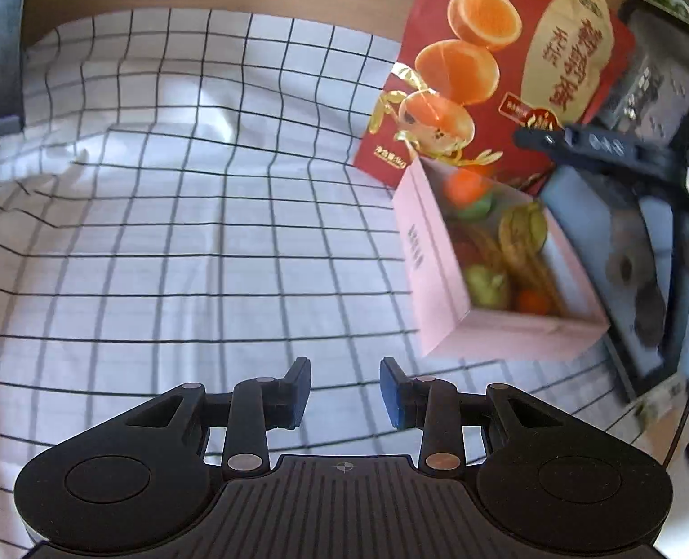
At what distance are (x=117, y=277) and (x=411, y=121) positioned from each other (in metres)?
0.326

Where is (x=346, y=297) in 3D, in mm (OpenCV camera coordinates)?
(2, 15, 274)

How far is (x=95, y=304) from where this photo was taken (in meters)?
0.200

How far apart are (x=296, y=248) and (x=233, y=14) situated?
0.275 meters

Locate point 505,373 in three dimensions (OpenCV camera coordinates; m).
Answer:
(0.146, 0.085, 0.272)

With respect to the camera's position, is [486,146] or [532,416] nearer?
[532,416]

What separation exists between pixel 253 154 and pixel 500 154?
0.275 meters

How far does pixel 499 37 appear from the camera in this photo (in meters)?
0.246

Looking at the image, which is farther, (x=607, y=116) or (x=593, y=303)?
(x=607, y=116)

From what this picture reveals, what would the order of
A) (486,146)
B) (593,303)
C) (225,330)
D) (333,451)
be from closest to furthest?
(333,451)
(225,330)
(593,303)
(486,146)

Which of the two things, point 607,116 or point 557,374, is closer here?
point 557,374

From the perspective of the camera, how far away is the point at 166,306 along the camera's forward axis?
8.66 inches

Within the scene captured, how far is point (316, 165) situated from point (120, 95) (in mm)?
243

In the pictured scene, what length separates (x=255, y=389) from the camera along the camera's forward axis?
0.300 ft

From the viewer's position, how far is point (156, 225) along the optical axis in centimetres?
26.1

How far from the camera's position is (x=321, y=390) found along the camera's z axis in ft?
0.716

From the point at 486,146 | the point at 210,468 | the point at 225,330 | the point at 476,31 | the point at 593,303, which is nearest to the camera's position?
the point at 210,468

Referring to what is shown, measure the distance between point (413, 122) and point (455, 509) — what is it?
1.191 ft

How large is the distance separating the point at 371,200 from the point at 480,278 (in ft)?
0.575

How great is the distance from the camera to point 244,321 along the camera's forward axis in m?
0.234

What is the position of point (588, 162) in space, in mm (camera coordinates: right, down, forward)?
(153, -74, 160)

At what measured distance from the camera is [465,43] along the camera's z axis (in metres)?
0.259

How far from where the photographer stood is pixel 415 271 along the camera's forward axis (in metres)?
0.295
